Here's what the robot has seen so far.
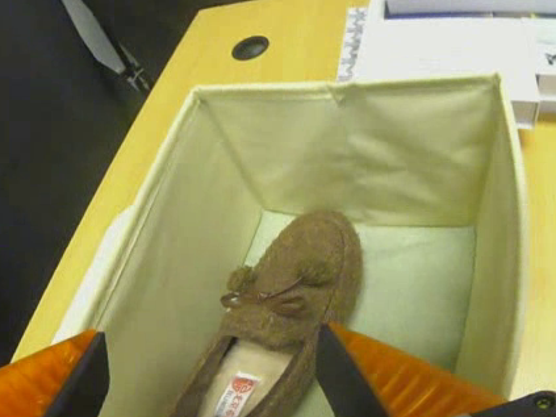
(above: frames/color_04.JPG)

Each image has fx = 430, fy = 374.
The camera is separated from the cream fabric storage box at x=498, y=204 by 213 millimetres.
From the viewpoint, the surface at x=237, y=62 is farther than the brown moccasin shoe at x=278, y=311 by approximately 288 millimetres.
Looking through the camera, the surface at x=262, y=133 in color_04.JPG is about 287 millimetres away.
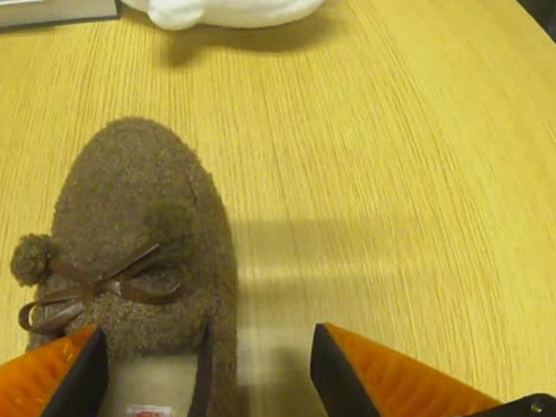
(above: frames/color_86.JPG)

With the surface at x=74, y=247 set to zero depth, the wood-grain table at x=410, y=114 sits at 135 millimetres.
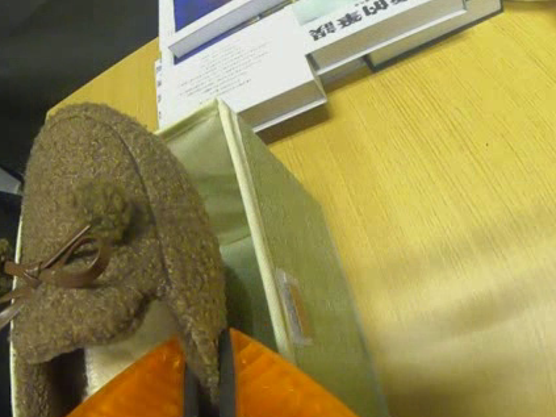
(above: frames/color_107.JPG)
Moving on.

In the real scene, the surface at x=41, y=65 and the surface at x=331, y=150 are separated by 648 millimetres, point to point.
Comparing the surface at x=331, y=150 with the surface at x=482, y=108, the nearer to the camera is the surface at x=482, y=108.
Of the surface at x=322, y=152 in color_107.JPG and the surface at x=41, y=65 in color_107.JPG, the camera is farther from the surface at x=41, y=65 in color_107.JPG.
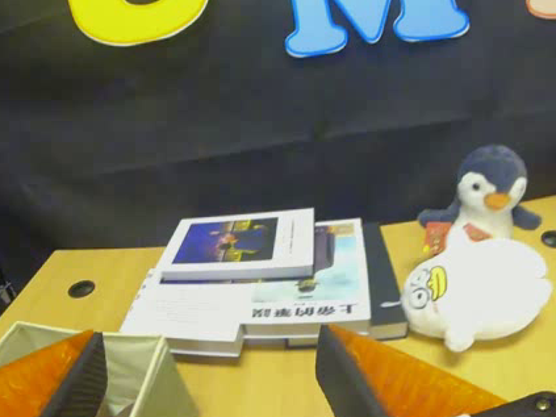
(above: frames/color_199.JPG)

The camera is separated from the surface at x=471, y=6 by 675 millimetres.
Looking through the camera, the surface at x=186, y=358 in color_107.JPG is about 123 millimetres away.
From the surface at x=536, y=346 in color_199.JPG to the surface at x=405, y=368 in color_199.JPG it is 494 millimetres.
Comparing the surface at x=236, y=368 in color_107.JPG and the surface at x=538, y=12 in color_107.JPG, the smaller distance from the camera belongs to the surface at x=236, y=368 in color_107.JPG.
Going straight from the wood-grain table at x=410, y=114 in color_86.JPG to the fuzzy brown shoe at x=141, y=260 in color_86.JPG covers 220 millimetres.
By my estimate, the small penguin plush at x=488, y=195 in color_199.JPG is 545 millimetres from the camera.
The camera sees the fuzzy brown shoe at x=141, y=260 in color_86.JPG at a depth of 146 millimetres.
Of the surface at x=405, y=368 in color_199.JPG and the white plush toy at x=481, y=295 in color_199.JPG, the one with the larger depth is the white plush toy at x=481, y=295 in color_199.JPG.
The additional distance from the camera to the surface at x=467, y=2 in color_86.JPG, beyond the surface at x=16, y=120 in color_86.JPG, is 132 millimetres.
